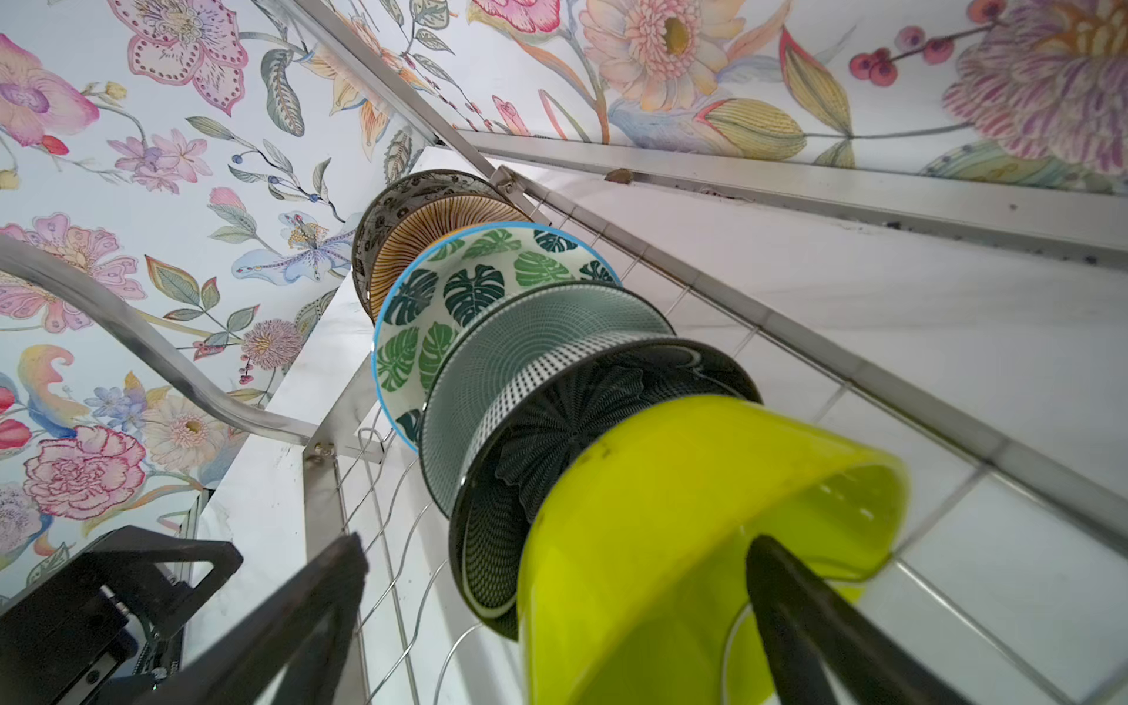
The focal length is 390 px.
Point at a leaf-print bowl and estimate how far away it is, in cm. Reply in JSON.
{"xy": [425, 306], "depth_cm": 17.7}
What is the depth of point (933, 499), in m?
0.139
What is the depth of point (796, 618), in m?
0.078
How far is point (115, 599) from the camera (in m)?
0.222
